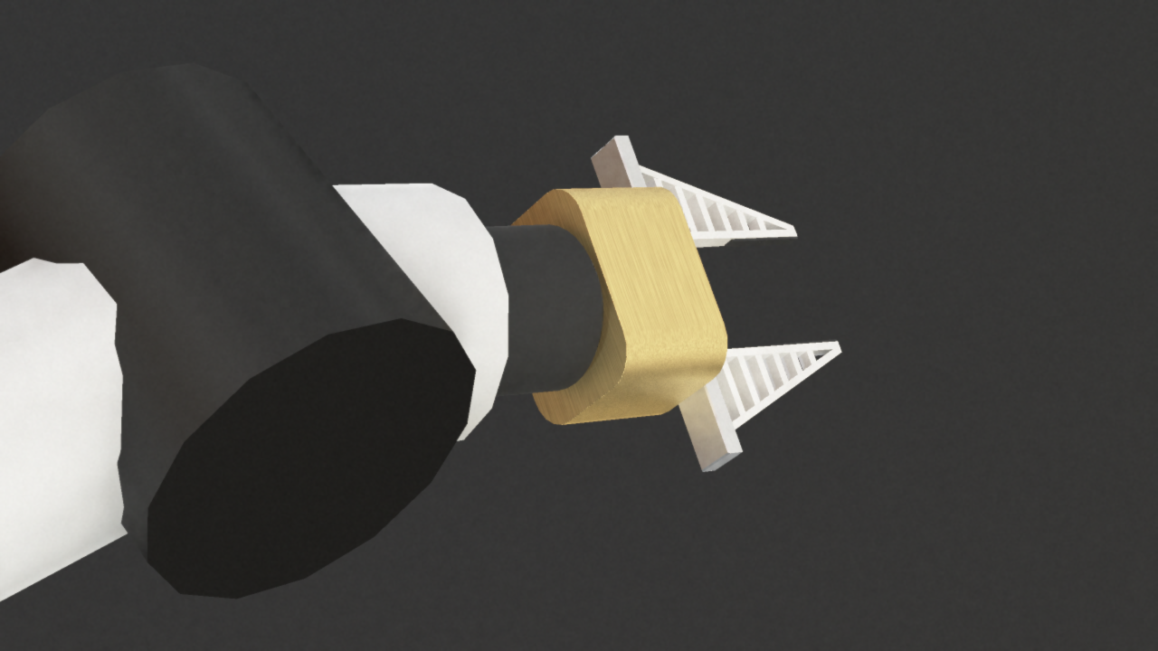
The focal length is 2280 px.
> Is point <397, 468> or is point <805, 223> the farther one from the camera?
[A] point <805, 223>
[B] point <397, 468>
A
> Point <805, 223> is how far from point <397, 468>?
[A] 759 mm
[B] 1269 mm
B
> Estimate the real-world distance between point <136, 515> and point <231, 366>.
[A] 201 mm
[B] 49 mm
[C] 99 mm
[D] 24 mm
B
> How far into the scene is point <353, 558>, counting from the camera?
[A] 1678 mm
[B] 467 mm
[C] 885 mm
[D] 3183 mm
A
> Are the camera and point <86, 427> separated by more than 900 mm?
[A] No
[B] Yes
A
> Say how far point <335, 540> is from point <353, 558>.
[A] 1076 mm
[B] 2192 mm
A
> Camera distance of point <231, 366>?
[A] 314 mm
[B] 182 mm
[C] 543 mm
C
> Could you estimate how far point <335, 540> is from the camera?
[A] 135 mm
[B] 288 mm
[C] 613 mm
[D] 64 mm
C
